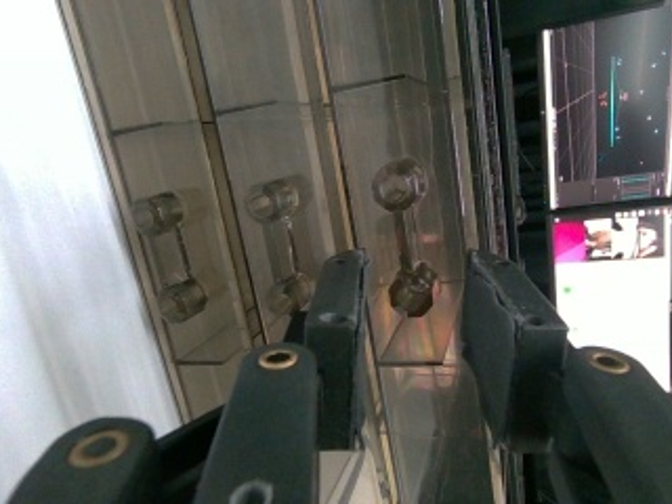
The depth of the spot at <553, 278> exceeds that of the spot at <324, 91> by 1248 millimeters.
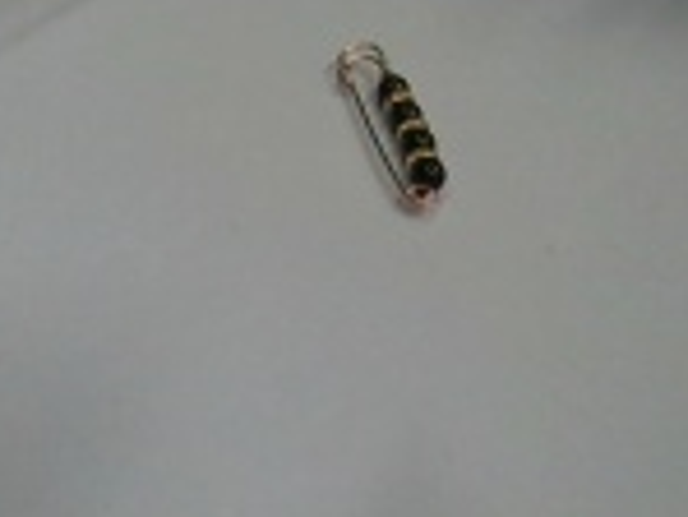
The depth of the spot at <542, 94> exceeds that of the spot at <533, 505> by 93 millimeters.
